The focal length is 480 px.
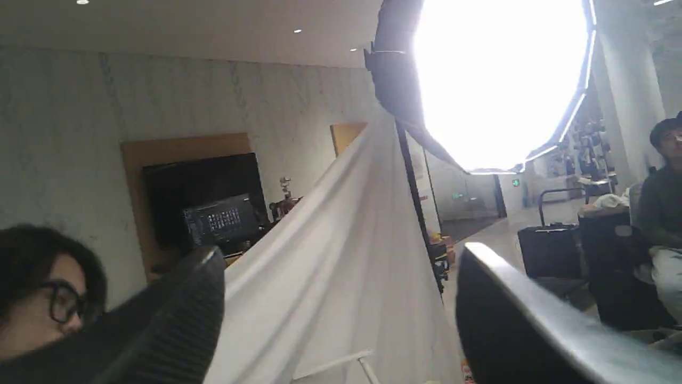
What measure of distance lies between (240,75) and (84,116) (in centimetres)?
161.3

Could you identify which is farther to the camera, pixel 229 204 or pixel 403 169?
pixel 229 204

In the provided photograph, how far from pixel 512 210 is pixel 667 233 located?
15.563ft

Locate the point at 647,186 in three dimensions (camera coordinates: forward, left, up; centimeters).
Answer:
(296.0, -190.9, -13.7)

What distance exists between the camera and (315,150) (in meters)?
5.502

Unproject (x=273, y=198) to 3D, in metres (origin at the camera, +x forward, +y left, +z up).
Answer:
(4.984, 0.651, -0.361)

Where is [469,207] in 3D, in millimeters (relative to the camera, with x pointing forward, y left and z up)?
(7333, -2043, -667)

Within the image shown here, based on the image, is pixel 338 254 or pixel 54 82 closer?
pixel 338 254

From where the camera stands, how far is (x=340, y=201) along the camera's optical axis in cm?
171.5

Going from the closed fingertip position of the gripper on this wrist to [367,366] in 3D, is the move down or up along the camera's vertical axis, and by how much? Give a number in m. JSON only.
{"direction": "down", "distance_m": 0.665}

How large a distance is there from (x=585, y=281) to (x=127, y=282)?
3.488 m

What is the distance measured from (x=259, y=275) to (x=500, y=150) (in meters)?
0.857

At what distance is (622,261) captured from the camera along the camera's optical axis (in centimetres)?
312.2

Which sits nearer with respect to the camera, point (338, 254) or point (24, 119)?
point (338, 254)

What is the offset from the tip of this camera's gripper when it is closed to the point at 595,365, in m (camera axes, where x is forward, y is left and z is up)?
(-0.056, -0.034, 0.002)

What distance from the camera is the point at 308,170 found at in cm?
540.0

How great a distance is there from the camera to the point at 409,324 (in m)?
1.983

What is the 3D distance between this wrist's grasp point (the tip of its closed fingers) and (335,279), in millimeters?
1580

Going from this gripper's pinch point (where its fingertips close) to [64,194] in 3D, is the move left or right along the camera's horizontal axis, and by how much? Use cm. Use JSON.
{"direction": "left", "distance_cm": 201.8}

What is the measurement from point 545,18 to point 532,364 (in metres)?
1.687

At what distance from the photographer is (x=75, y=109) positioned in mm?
3785

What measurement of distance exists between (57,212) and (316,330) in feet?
9.029

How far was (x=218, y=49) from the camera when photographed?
15.288 ft

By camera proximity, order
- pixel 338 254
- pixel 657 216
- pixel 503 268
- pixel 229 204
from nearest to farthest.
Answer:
1. pixel 503 268
2. pixel 338 254
3. pixel 657 216
4. pixel 229 204

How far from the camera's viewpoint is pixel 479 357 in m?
0.106

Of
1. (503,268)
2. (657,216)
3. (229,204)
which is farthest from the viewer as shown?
(229,204)

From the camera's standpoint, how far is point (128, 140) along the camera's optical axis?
13.199 feet
